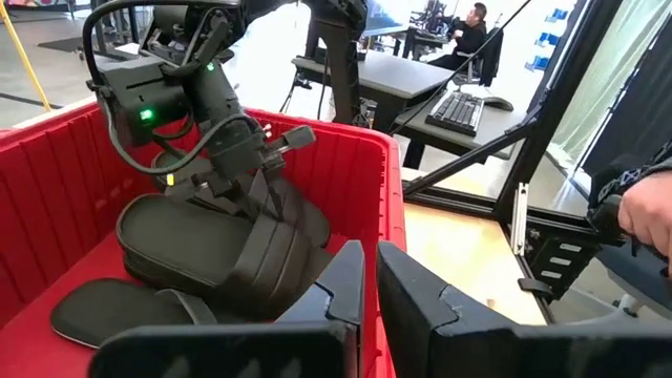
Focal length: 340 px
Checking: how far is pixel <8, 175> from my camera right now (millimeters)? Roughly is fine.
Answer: 349
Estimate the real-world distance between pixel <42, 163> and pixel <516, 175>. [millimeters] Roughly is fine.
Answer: 774
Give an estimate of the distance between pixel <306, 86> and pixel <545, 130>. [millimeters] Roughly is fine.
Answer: 844
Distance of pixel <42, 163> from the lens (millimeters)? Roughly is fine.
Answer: 381
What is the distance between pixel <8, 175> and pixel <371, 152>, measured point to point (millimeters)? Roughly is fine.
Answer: 425
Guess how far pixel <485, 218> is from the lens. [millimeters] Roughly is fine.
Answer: 762
